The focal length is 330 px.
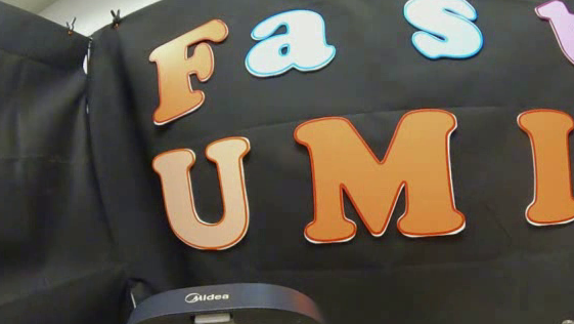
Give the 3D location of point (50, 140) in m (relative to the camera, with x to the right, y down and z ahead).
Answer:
(-0.693, -0.113, 0.787)

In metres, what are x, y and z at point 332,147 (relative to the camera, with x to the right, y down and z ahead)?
(0.096, -0.038, 0.703)

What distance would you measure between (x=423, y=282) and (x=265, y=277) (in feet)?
1.210

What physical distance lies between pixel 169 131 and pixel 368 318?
757mm

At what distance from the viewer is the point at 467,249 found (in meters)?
0.590

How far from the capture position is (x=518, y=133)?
58.2 cm

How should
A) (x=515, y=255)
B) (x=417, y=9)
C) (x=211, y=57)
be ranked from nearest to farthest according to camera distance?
(x=515, y=255)
(x=417, y=9)
(x=211, y=57)

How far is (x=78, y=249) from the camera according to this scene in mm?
773

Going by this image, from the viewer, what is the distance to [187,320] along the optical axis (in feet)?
0.764

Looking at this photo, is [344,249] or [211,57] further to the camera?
[211,57]

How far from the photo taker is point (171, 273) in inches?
35.94

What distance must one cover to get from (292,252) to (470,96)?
0.565m

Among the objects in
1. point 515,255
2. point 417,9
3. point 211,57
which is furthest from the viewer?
point 211,57

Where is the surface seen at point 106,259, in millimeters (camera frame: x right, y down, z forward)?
(-565, 308, 862)

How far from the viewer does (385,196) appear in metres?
0.655

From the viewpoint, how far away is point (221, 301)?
0.239m

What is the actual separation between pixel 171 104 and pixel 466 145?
0.772m

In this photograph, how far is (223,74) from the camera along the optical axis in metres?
0.841

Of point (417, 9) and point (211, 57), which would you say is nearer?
point (417, 9)

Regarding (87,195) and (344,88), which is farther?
(87,195)

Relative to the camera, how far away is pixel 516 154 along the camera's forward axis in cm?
57.9

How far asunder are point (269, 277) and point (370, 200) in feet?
1.040

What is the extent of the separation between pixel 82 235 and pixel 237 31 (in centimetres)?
78.3
